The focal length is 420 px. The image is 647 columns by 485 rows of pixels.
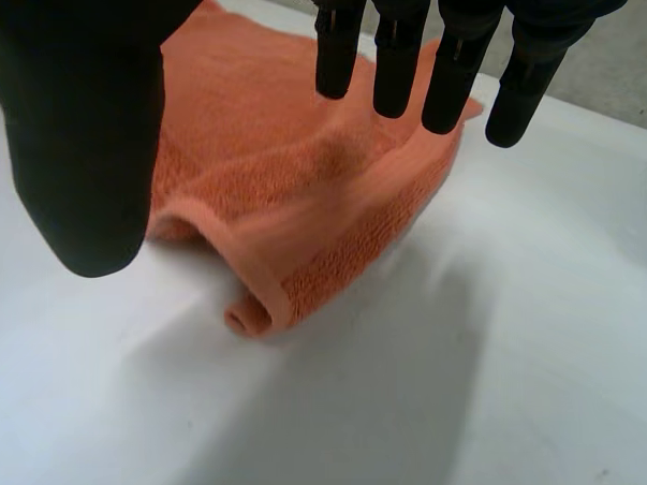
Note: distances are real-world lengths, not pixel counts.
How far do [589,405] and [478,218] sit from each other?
0.412 feet

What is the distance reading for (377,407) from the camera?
0.143m

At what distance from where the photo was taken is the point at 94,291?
157mm

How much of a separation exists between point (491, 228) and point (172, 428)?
0.676 ft

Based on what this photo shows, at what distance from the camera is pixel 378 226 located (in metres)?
0.210

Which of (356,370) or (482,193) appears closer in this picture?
(356,370)

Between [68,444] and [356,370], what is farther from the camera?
[356,370]

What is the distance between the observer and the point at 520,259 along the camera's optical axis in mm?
234

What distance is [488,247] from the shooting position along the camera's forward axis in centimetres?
23.7

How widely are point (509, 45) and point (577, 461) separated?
600 millimetres

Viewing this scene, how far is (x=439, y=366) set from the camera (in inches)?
6.39

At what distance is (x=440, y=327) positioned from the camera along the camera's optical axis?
0.587 ft

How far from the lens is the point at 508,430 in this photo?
146 mm

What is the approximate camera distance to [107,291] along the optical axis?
15.8cm

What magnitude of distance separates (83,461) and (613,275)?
266 millimetres

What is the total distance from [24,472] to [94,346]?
0.040m

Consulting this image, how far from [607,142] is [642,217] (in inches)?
7.43

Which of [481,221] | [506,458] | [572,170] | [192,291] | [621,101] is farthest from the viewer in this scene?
[621,101]

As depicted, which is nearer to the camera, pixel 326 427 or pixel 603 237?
pixel 326 427

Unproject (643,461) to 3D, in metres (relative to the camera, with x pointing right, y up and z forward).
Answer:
(0.112, -0.077, 0.147)

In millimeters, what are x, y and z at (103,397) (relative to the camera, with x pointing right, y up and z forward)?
(-66, -47, 127)

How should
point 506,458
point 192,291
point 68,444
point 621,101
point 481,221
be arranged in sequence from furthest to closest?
point 621,101 > point 481,221 > point 192,291 > point 506,458 > point 68,444

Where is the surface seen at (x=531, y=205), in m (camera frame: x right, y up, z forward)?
(0.143, 0.025, 0.290)
